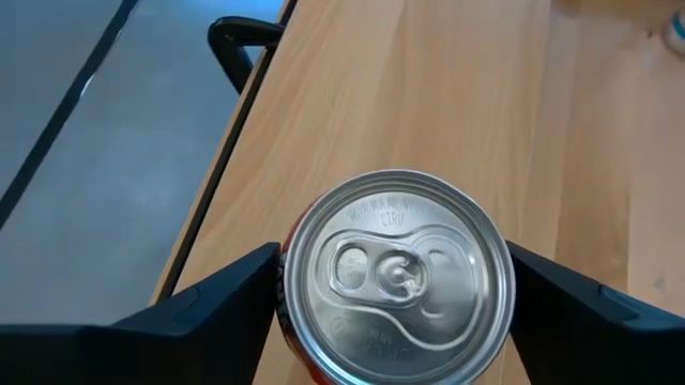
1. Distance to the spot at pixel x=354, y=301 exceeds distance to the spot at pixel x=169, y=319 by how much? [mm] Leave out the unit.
22
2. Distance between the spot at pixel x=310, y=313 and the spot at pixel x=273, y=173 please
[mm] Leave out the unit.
170
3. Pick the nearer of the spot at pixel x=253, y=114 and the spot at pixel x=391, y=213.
spot at pixel x=391, y=213
